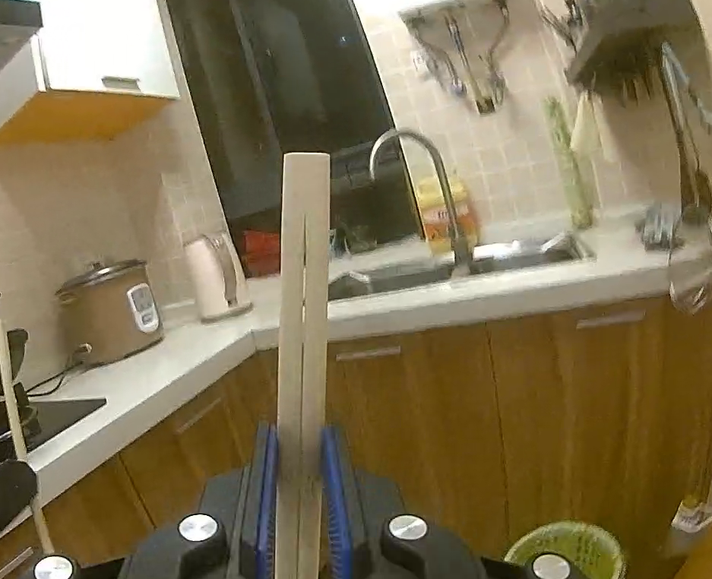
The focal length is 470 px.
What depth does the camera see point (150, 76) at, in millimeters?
Roughly 1183 mm.

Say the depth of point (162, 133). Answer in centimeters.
Roughly 143.1 cm.

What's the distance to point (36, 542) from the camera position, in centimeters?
Roughly 46.3 cm.

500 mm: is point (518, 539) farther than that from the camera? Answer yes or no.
Yes.

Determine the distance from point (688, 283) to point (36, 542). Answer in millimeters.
Roughly 1119 mm.

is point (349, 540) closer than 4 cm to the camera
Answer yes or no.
No.

